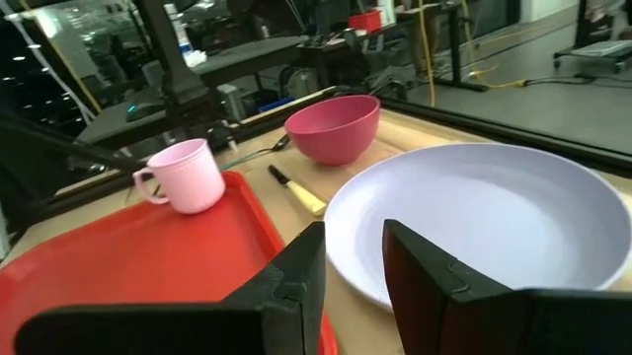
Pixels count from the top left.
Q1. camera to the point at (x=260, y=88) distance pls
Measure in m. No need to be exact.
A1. 3.7 meters

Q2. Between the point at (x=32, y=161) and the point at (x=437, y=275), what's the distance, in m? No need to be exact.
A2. 0.9 meters

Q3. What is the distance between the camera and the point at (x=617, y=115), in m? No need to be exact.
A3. 2.1 meters

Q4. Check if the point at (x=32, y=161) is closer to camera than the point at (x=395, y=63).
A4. Yes

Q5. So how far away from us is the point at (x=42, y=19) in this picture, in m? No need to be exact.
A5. 2.8 meters

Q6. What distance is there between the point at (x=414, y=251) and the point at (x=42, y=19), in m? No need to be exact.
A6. 3.9 meters

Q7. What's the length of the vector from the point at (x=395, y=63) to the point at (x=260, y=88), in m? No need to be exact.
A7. 1.5 meters

